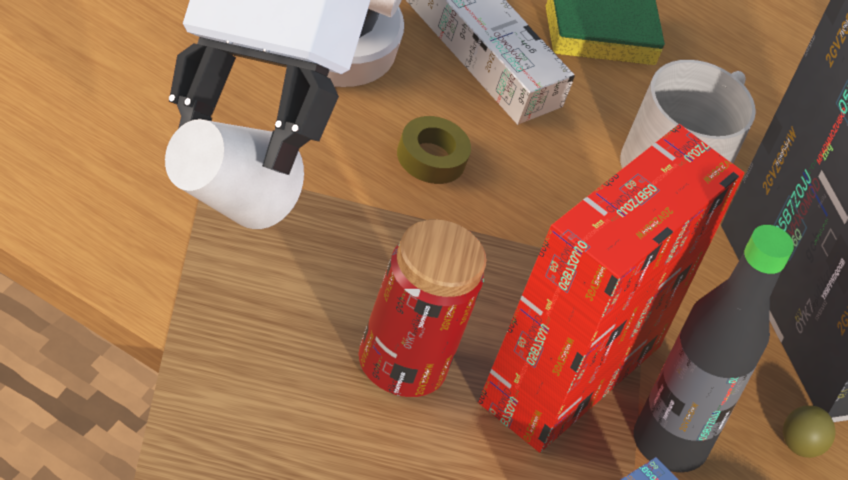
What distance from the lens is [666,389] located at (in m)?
1.897

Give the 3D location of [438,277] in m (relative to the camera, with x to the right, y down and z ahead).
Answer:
(0.010, 0.026, 1.833)

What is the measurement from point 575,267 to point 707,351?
4.86 inches

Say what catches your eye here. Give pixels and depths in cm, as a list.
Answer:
- box (608, 286): 178.7 cm
- jar (422, 308): 184.7 cm

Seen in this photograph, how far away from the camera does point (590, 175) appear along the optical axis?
2131 millimetres

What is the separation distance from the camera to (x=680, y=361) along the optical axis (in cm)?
187.3

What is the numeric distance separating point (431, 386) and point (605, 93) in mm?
394

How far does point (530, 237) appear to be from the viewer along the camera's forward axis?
2.068 meters

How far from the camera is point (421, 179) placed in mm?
2080

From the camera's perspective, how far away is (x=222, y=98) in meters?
2.089

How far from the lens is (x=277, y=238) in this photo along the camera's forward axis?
6.567ft

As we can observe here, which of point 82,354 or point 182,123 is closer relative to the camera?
point 182,123

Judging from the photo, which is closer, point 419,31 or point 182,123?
point 182,123

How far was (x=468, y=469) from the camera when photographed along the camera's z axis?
189.7 cm

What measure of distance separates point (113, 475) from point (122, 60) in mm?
839

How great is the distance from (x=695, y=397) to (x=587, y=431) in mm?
105

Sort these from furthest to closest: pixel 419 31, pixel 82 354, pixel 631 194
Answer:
pixel 82 354 → pixel 419 31 → pixel 631 194

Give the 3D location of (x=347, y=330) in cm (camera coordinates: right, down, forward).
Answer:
(-5.8, 6.8, 195.7)
